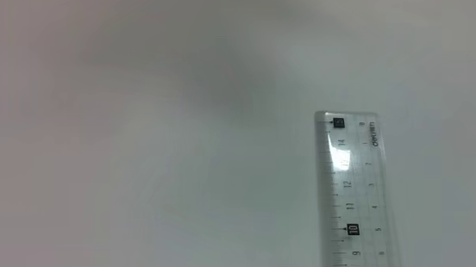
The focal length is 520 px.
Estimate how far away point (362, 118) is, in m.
0.238
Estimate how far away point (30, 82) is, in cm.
21.2
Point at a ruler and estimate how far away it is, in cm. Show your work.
Location: (360, 253)
Edge pixels: (324, 260), (396, 248)
Size in the image = sqrt((396 - 324)^2 + (260 - 248)^2) = 73 px
True size ≈ 3.2 cm
Distance = focal length * true size / size in the image = 520 * 3.2 / 73 = 22.8 cm
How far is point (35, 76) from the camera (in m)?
0.213
